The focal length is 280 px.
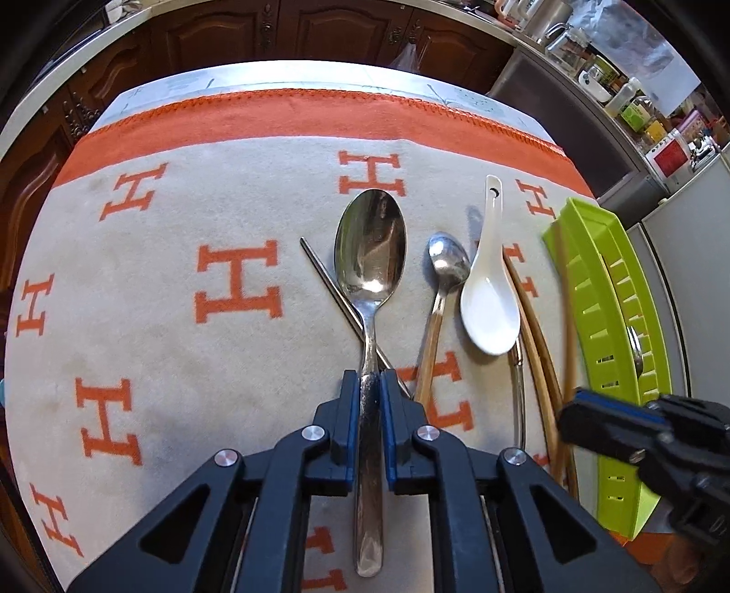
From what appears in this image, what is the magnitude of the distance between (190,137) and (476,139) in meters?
0.266

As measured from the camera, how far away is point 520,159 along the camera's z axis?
248 mm

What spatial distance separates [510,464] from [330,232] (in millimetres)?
140

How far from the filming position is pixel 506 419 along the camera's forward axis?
0.140m

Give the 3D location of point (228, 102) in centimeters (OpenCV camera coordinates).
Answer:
(-12.2, -18.8, 18.0)

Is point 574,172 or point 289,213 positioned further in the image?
point 574,172

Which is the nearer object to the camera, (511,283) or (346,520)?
(346,520)

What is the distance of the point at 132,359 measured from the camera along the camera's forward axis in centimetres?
10.5

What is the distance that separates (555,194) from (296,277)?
296mm

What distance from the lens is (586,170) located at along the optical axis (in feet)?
1.582

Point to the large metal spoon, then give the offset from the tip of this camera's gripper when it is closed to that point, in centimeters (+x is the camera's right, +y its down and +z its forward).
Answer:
[371,246], offset (0.4, -6.7, 1.1)

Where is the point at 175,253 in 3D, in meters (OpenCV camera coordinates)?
(-0.104, -0.031, 0.129)

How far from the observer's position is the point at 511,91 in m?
0.611

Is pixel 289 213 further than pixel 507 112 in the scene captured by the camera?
No

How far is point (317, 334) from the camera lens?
0.134 m

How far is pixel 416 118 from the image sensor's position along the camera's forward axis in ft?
0.724

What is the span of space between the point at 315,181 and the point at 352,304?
87 mm

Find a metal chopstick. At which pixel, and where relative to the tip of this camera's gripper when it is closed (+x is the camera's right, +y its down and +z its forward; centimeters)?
(329, 283), offset (-1.7, -4.8, 1.3)

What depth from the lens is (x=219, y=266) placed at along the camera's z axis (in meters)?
0.133
